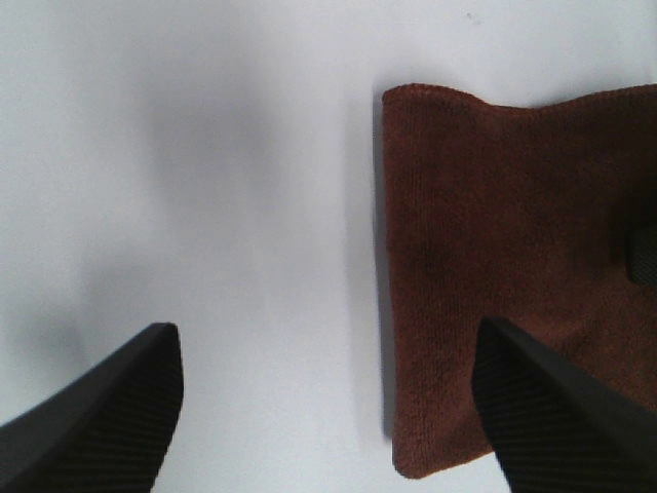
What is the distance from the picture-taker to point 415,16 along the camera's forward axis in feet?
0.69

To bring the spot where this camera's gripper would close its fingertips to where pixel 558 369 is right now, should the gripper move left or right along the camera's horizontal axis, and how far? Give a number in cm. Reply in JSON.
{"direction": "right", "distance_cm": 4.2}

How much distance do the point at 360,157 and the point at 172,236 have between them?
78 millimetres

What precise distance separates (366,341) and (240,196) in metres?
0.08

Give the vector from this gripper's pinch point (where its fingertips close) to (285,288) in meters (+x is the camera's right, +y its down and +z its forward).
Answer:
(-0.016, -0.007, 0.073)

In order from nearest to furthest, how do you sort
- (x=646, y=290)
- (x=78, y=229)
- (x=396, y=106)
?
(x=78, y=229) → (x=396, y=106) → (x=646, y=290)

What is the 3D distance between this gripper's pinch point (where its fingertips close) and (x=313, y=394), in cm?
8.4

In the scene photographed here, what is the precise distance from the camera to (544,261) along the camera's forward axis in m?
0.22

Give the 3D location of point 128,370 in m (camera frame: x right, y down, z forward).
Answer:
(-0.036, 0.027, 0.093)

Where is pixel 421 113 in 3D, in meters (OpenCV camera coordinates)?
(0.038, -0.045, 0.205)

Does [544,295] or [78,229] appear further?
[544,295]

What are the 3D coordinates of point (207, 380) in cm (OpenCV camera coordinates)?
(-4.3, 5.7, 18.5)

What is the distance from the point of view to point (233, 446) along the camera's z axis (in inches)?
7.40

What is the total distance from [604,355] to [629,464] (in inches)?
7.72

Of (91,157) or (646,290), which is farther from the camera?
(646,290)

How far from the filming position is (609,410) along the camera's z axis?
0.08m

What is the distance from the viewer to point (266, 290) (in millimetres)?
192

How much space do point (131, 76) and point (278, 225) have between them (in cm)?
7.3

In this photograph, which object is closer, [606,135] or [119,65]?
[119,65]

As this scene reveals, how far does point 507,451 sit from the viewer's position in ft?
0.34

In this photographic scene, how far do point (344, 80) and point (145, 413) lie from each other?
145mm

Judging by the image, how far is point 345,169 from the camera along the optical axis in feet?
0.66

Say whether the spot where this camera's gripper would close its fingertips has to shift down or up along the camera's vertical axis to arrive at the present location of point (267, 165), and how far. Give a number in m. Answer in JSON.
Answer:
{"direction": "up", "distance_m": 0.054}

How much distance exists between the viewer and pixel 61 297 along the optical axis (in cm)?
17.1

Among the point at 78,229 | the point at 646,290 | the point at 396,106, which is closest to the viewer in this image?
the point at 78,229

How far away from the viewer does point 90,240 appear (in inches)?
6.84
